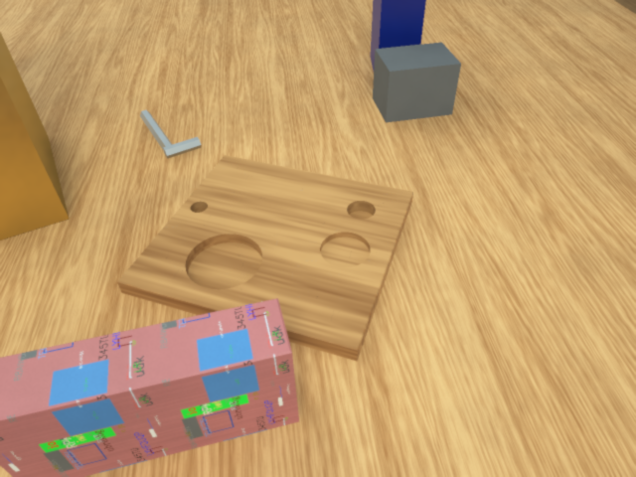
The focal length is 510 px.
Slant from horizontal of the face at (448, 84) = 90 degrees
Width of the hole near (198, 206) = 1.2 cm
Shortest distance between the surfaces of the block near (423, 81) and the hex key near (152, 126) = 16.1 cm
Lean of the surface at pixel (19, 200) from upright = 0 degrees
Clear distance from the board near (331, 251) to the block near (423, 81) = 10.1 cm
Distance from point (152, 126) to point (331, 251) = 21.5 cm
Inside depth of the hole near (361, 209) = 0.9 cm
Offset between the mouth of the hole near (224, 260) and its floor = 0.8 cm
